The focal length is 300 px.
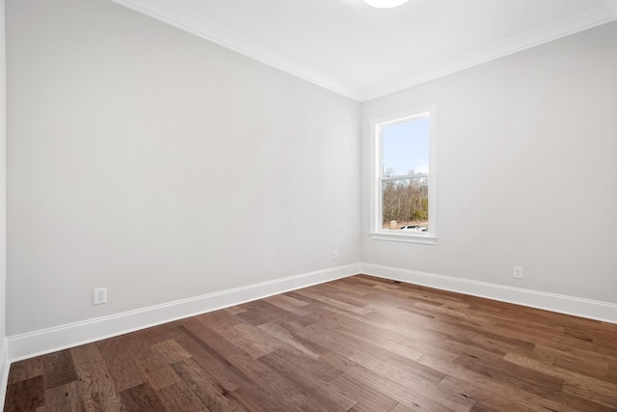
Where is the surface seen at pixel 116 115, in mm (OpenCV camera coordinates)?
(-1546, -728, 2416)

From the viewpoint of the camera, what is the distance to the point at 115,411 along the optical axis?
1.52 m

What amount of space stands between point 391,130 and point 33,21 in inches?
154

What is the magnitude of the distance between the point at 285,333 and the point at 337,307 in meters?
0.81

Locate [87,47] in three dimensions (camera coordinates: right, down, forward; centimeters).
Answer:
(-168, -120, 229)

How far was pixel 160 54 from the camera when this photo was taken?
265 centimetres

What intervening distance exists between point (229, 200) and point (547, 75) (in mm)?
3412

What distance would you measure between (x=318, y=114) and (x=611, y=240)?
3.30 meters

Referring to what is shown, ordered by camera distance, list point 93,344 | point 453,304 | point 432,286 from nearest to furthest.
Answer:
1. point 93,344
2. point 453,304
3. point 432,286

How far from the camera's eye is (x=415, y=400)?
159 centimetres

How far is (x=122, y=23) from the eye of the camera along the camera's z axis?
2.45 metres

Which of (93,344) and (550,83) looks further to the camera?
(550,83)

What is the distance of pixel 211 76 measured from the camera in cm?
298

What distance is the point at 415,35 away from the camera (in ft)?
10.0

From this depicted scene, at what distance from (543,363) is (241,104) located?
3330 mm

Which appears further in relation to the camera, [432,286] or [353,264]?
[353,264]

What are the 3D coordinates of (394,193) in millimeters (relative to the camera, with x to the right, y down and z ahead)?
(1262, -183, 4398)

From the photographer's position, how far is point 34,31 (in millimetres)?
2092

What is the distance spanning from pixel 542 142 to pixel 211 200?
3.34 metres

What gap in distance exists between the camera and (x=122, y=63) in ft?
8.02

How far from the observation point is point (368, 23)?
2893 millimetres

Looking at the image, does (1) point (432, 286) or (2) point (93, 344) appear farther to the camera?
(1) point (432, 286)

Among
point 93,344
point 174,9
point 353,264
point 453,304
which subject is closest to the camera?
point 93,344
